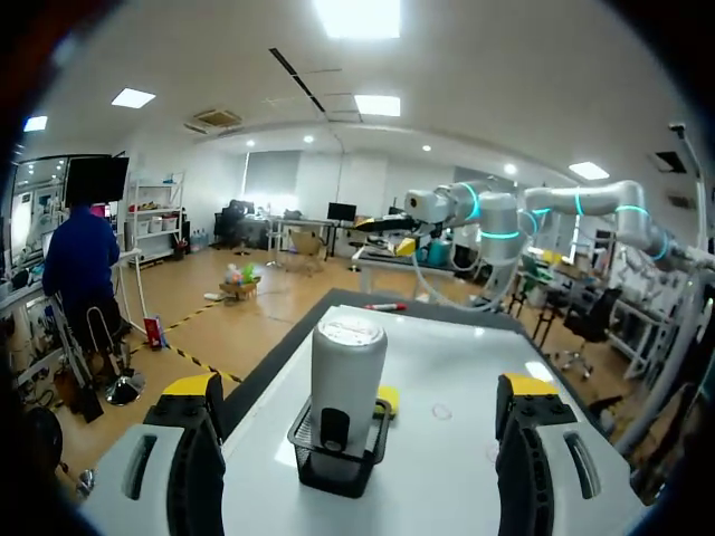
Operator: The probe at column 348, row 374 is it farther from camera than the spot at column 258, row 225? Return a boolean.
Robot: false
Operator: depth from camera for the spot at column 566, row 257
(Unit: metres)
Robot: 3.357 metres
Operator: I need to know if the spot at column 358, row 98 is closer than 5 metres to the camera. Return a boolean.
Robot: true
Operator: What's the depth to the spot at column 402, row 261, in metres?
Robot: 1.605 metres
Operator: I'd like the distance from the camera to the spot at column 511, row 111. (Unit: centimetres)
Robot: 193.2 centimetres
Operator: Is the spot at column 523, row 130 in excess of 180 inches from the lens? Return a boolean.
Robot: false
